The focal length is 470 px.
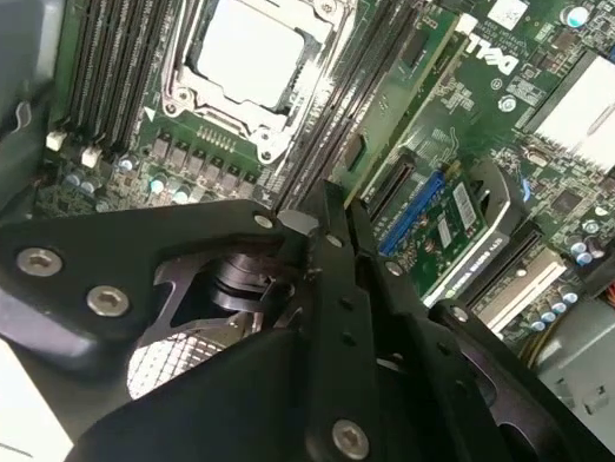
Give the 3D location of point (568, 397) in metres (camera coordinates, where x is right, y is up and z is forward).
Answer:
(0.148, -0.095, 0.263)

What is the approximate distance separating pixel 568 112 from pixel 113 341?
8.60 inches

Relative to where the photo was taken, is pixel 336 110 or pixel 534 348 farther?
pixel 534 348

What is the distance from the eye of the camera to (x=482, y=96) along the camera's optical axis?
22.7cm

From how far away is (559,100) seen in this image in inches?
8.36

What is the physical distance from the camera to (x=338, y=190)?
0.542ft

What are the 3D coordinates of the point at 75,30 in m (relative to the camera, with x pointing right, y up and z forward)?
(-0.115, 0.100, 0.230)

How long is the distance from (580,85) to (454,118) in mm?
56

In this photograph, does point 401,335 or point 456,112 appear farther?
point 456,112

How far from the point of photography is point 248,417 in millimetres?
69

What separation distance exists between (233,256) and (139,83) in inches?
6.45

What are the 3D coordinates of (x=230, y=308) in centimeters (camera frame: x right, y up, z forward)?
(-1.8, -1.8, 11.1)

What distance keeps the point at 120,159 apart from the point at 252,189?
7.7 centimetres

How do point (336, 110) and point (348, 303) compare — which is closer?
point (348, 303)

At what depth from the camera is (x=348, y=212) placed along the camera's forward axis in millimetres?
159

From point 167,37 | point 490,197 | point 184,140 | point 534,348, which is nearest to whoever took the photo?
point 490,197

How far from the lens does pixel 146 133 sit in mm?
258

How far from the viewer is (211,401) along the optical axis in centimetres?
6.9

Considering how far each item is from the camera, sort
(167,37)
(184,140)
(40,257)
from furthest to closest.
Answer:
(184,140) > (167,37) > (40,257)

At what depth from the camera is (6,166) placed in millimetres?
242

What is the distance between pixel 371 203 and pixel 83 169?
0.17 m

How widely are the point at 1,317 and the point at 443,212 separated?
19.3cm

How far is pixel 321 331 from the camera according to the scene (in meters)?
0.08
